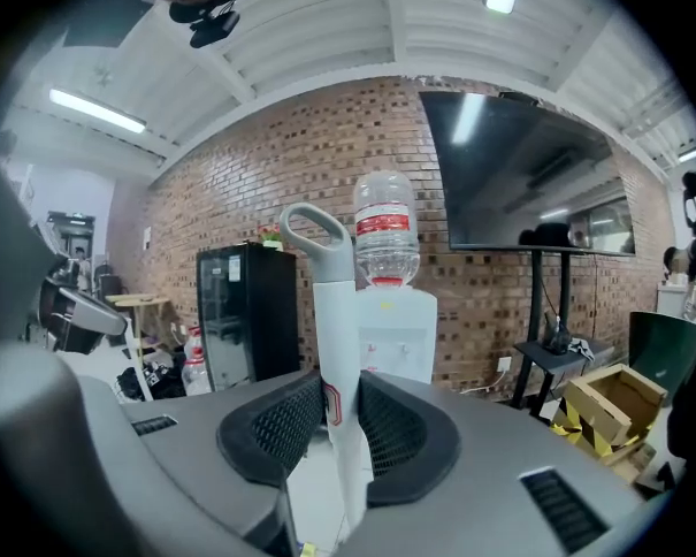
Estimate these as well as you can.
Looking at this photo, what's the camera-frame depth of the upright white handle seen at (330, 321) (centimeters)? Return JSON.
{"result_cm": 9.5}
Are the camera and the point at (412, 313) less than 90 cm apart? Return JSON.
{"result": true}
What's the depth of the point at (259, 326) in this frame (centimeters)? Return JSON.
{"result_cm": 72.5}
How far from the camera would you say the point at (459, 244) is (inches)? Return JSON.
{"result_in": 21.2}
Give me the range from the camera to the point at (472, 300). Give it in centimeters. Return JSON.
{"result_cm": 88.4}
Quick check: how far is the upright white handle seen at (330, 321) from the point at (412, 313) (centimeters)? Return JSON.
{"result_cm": 50.6}
